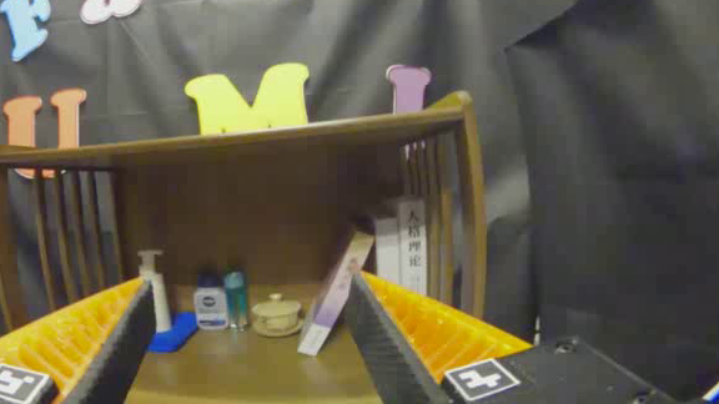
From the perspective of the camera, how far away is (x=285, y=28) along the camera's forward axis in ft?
3.31

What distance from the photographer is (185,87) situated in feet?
3.22

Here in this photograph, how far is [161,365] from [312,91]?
0.82 m

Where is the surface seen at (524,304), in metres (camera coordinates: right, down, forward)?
(0.452, 0.323, 0.998)

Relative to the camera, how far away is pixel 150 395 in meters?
0.42

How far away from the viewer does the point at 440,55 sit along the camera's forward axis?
1.11 meters

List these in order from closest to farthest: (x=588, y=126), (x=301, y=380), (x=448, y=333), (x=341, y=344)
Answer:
(x=448, y=333) → (x=301, y=380) → (x=341, y=344) → (x=588, y=126)

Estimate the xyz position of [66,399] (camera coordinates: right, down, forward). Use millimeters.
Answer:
(-57, 55, 63)

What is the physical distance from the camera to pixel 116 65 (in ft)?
3.09

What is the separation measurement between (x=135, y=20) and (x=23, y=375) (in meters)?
1.23

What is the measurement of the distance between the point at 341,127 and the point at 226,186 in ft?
1.35

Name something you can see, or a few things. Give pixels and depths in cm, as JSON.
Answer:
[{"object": "counter", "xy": [250, 383], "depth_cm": 49.0}]

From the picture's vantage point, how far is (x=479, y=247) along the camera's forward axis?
1.167 ft

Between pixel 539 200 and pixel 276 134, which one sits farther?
pixel 539 200

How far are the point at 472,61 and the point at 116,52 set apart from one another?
40.84 inches

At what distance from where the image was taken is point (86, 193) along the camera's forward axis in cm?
58.3

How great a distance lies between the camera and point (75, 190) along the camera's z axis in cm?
53.4

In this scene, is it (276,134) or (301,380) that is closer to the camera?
(276,134)
